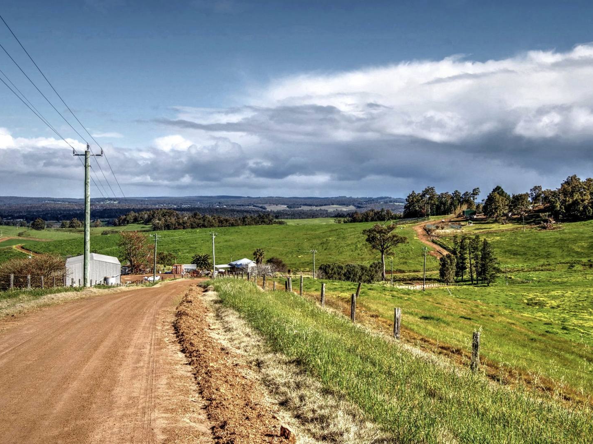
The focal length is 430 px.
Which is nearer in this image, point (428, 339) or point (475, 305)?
point (428, 339)

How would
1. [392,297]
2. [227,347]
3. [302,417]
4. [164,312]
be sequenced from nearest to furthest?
[302,417] → [227,347] → [164,312] → [392,297]

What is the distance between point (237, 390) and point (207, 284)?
2936cm

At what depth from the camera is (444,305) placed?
38554 mm

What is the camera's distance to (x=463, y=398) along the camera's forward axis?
865 cm

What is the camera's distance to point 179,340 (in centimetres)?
1340

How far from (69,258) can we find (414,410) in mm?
61395

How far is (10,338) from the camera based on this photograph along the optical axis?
1313 centimetres

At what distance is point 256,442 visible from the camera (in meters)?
6.54

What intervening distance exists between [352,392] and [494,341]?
65.1ft

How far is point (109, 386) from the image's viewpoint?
879cm

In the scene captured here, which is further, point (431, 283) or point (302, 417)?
point (431, 283)

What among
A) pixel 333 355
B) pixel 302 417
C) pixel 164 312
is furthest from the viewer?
pixel 164 312

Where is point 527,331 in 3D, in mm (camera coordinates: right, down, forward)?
(17036, 8098, 31919)

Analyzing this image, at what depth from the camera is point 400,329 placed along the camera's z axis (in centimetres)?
2061

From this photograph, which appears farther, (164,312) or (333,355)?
(164,312)

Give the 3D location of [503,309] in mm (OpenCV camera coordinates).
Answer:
(20921, 8944, 43759)

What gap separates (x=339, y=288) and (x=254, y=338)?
2894 centimetres

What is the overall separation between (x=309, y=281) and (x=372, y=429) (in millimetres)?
41592

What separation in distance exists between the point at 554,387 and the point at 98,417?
15196 mm

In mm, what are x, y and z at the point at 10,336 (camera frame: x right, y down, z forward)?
(-9089, 3657, 13374)

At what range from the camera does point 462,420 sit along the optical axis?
7.38 meters

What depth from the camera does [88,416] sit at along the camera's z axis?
23.7ft
